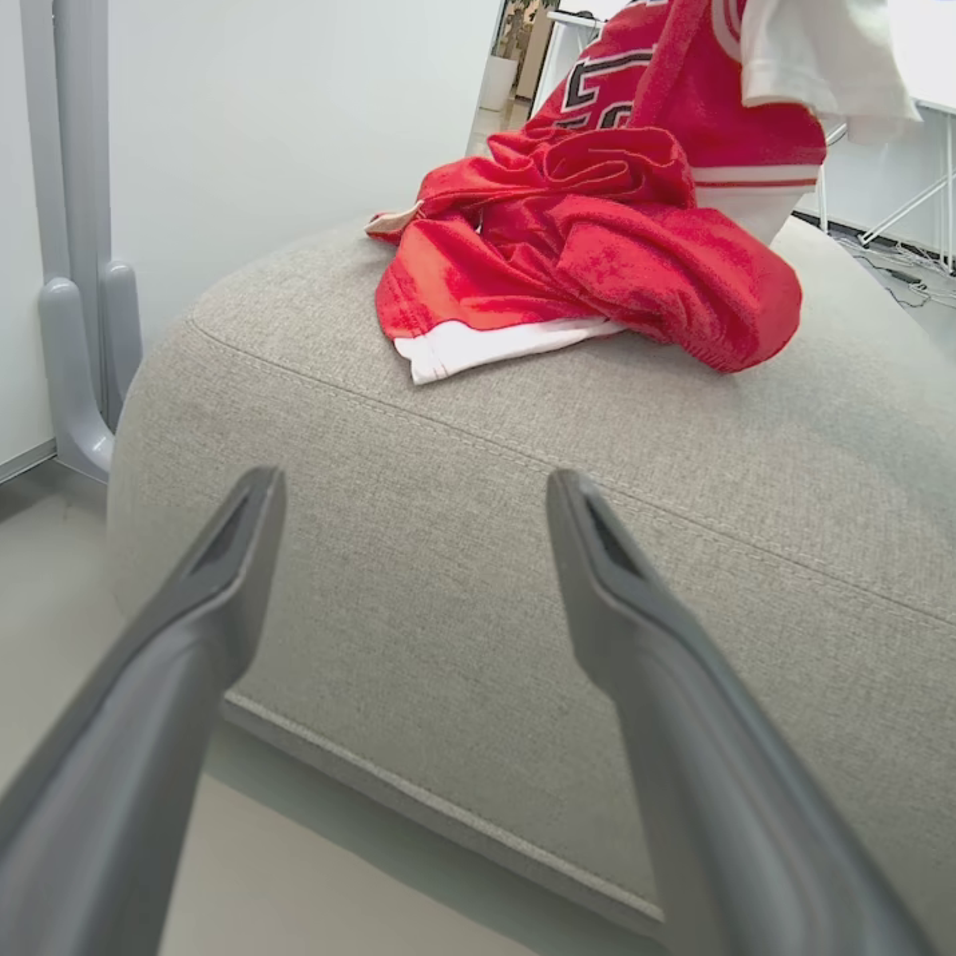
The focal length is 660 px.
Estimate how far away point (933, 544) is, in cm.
27.8
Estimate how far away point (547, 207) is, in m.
0.347
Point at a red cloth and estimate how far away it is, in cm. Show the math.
Location: (564, 249)
Endpoints: (420, 191), (812, 178)
Size in the image = √((812 - 420)² + (191 - 178)²) = 392 px
Real size ≈ 21.0 cm
Depth = focal length × real size / size in the image = 660 × 21.0 / 392 = 35.4 cm
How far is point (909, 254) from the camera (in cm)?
323.9
